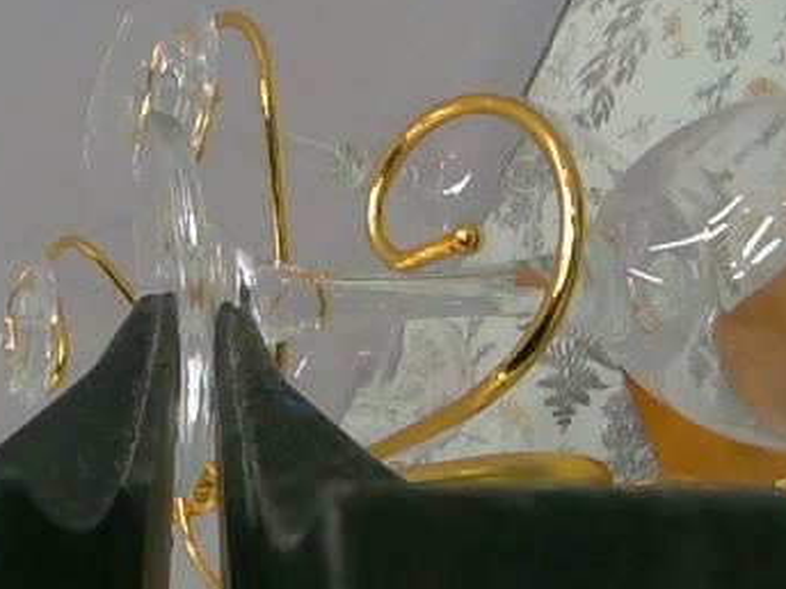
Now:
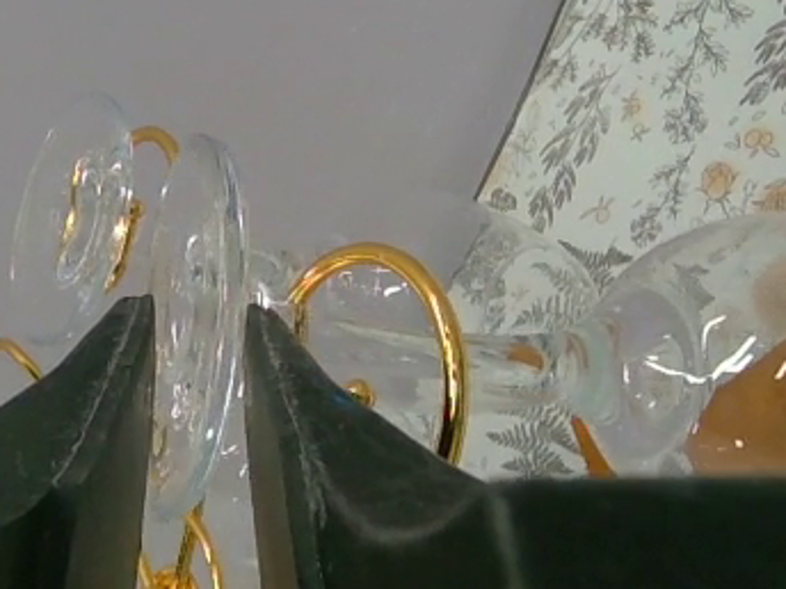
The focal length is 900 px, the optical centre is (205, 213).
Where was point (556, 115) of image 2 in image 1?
[594, 37]
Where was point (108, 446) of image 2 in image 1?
on the gripper
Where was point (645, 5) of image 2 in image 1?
out of view
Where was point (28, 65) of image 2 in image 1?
out of view
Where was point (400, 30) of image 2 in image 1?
out of view
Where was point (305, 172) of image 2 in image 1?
[342, 96]
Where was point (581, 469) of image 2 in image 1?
[618, 383]
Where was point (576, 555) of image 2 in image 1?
on the gripper
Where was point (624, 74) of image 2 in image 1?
out of view
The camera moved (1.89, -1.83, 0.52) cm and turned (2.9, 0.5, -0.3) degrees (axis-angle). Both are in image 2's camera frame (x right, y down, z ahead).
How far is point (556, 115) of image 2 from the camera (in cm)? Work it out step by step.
Same point in image 1: (594, 37)
Lens distortion: small
Corrected for the turn = (594, 37) rotated by (-2.9, -0.5, 0.3) degrees = (582, 86)
Disparity in y = 86 - 115 = -29 px
Pixels from centre = 86 - 213 = -127 px
Depth = (focal length × move down - pixels from centre × move ahead) / disparity = (900 × (-1.83) - (-127) × 0.52) / (-29) = (-1647 - (-66.04)) / (-29) = -1580.96 / (-29) = 54.5 cm
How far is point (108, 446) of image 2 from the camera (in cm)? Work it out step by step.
Same point in image 1: it moves with the camera, so can't triangulate
Depth by eye ≈ 8.6 cm
